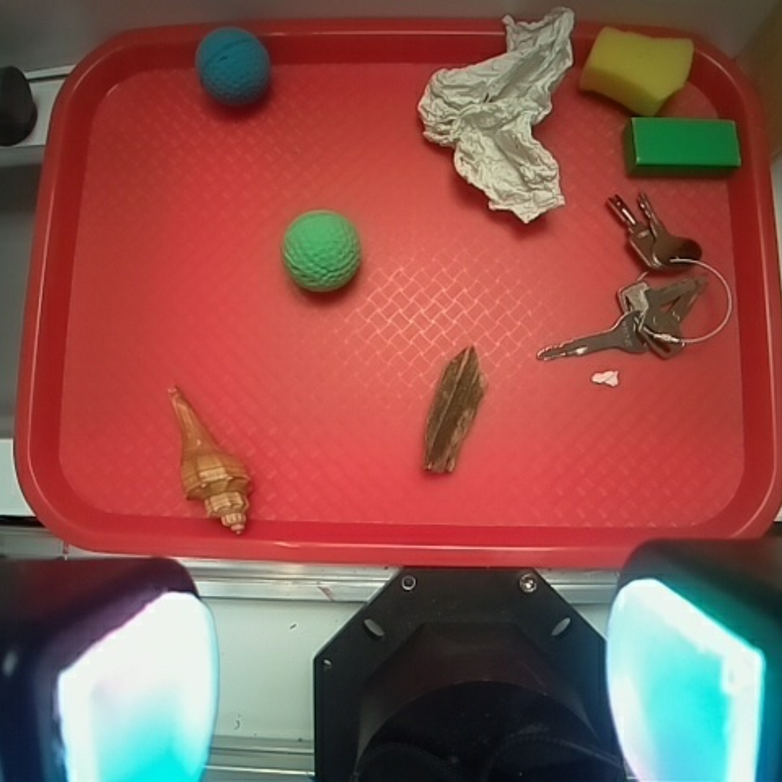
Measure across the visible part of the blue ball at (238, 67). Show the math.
Actual size ≈ 4.3 cm
Edges: (196, 67), (271, 67)
Apparent size = 271 - 196 = 75 px
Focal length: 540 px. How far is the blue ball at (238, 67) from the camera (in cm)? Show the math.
Depth = focal length * actual size / apparent size = 540 * 4.3 / 75 = 31.0 cm
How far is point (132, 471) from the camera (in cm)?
30.2
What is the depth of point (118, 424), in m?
0.305
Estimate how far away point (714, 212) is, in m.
0.313
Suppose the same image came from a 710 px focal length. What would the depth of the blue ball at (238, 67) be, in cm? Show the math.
Depth = focal length * actual size / apparent size = 710 * 4.3 / 75 = 40.7 cm
